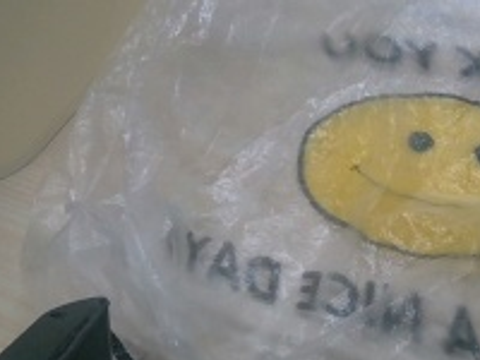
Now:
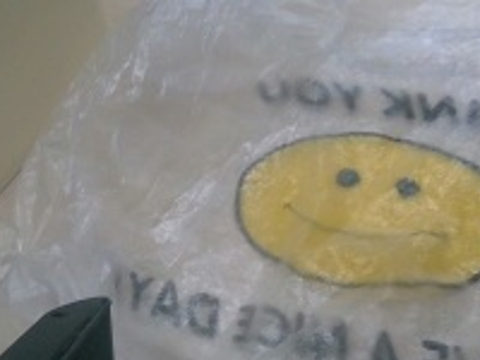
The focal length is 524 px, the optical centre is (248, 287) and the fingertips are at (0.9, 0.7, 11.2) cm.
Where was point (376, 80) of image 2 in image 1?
[457, 35]
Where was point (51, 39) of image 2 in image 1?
out of view
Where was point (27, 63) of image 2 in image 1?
out of view
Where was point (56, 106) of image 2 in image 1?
[114, 49]
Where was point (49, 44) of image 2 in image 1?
out of view
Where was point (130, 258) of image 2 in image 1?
[190, 214]
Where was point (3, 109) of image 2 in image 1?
[62, 48]
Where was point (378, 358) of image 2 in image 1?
[455, 335]
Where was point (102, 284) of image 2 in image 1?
[162, 240]
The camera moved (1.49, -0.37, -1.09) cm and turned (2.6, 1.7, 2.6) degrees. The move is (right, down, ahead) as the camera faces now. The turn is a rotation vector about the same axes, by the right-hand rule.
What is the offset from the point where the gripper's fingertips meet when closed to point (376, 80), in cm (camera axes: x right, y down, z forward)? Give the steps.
In image 1: (457, 35)
Lens distortion: small
Corrected for the turn = (457, 35) rotated by (-2.6, -1.7, -2.6) degrees = (424, 58)
Parallax in x = 424 - 376 = 48 px
Pixels from centre = 424 - 248 = 176 px
Depth = (focal length * move right - pixels from centre * move ahead) / parallax = (524 * 1.49 - 176 * (-1.09)) / 48 = (780.76 - (-191.84)) / 48 = 972.6 / 48 = 20.3 cm
Right of the camera = (x - centre x) * depth / focal length = (376 - 248) * 20.3 / 524 = 5.0 cm
Down from the camera = (y - centre y) * depth / focal length = (80 - 287) * 20.3 / 524 = -8.0 cm
From the fingertips = (right, down, depth) - fingertips = (5.0, -8.0, 20.3) - (0.9, 0.7, 11.2) = (4.1, -8.7, 9.1) cm
Would the fingertips close on that exact spot? no
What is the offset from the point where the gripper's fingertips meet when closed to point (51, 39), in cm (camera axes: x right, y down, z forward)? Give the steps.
In image 1: out of view, so can't triangulate
Depth ~ 21.4 cm
Right of the camera = (x - centre x) * depth / focal length = (51 - 248) * 21.4 / 524 = -8.0 cm
Down from the camera = (y - centre y) * depth / focal length = (39 - 287) * 21.4 / 524 = -10.1 cm
From the fingertips = (right, down, depth) - fingertips = (-8.0, -10.1, 21.4) - (0.9, 0.7, 11.2) = (-8.9, -10.8, 10.2) cm
Would the fingertips close on that exact spot? no
